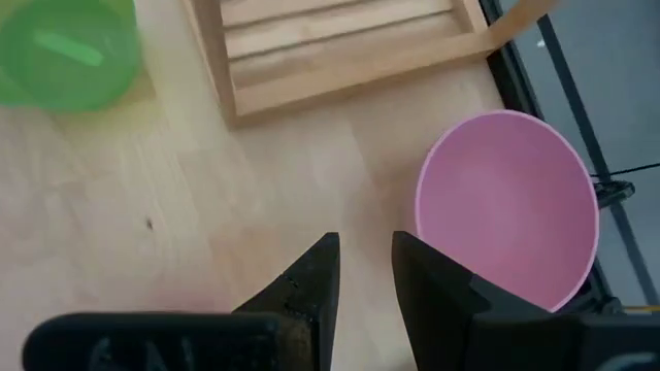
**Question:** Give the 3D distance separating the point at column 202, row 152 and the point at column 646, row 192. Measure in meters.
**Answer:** About 1.910 meters

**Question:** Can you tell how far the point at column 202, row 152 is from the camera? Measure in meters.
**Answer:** About 0.254 meters

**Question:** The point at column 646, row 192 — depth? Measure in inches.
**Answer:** About 57.1 inches

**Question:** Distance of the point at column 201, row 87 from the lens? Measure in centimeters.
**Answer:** About 25.9 centimeters

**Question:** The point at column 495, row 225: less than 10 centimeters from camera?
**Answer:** Nope

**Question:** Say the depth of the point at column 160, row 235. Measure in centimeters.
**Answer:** About 24.1 centimeters

